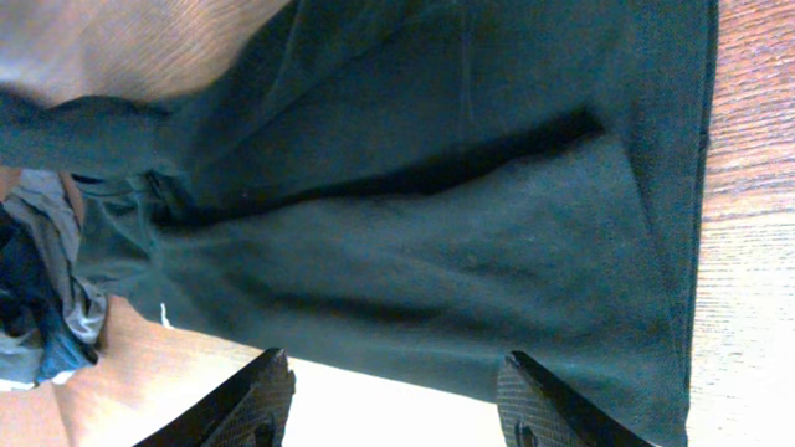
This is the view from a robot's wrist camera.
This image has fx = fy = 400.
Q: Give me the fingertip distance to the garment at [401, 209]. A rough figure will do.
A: 6 inches.
